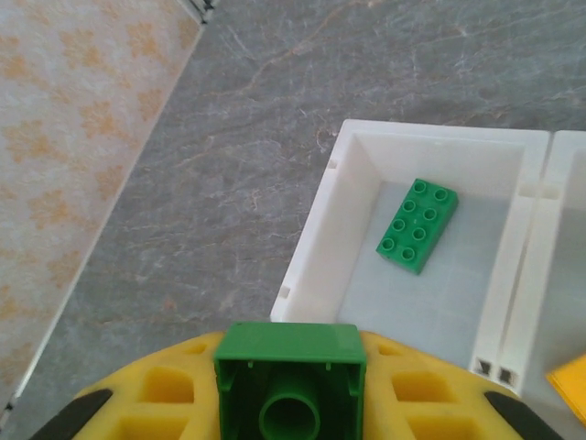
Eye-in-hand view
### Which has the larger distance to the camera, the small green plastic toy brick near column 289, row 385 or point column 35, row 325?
point column 35, row 325

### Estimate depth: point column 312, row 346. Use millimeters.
~73 mm

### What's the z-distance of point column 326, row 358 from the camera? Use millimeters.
~68 mm

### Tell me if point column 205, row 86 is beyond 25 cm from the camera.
yes

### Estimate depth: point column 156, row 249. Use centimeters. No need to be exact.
~41 cm

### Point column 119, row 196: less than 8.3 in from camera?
no

